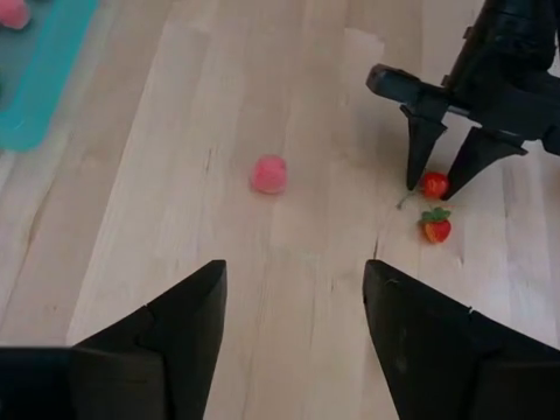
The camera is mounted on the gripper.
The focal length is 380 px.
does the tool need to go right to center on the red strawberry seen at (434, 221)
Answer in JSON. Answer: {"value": true}
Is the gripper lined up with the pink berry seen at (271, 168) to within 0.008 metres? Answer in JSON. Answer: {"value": false}
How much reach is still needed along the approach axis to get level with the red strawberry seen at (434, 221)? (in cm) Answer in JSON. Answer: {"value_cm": 23.0}
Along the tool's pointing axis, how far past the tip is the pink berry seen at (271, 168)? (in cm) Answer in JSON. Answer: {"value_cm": 22.1}
